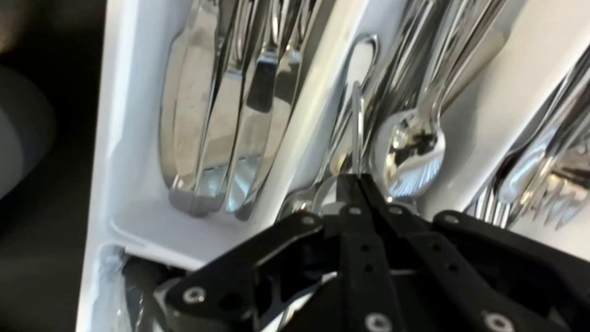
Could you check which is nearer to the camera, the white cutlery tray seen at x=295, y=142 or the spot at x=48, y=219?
white cutlery tray seen at x=295, y=142
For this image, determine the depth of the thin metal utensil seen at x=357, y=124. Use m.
0.190
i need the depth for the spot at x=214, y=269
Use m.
0.095
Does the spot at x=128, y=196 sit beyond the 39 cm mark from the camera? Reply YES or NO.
NO
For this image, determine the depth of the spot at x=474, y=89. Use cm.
18.5
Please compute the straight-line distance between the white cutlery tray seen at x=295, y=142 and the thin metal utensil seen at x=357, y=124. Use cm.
3.8
